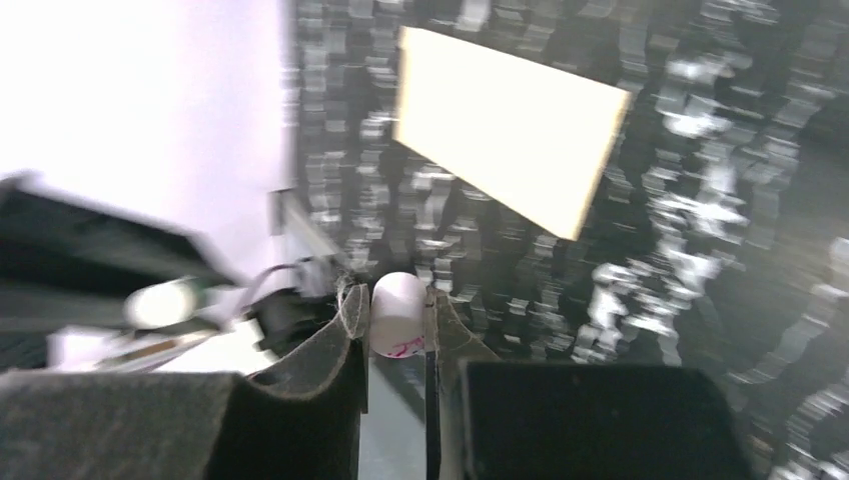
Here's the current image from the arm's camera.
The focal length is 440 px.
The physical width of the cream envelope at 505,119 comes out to 11.2 cm.
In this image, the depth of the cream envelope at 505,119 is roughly 34.8 cm.
